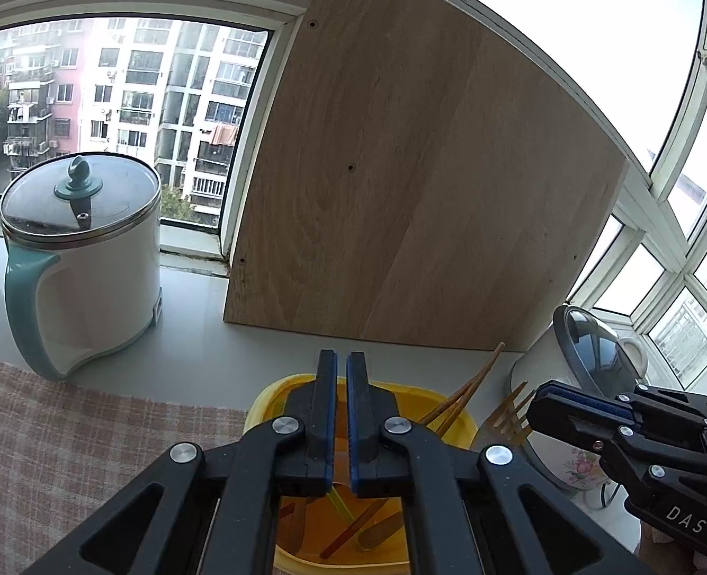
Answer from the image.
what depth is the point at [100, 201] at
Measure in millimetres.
203 mm

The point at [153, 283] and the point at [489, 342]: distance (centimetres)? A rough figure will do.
49 cm

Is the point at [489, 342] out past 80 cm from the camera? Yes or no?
No

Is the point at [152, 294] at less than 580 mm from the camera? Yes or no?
Yes

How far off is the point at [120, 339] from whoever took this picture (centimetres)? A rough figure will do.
25 cm

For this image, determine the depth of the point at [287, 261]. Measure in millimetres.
338 mm

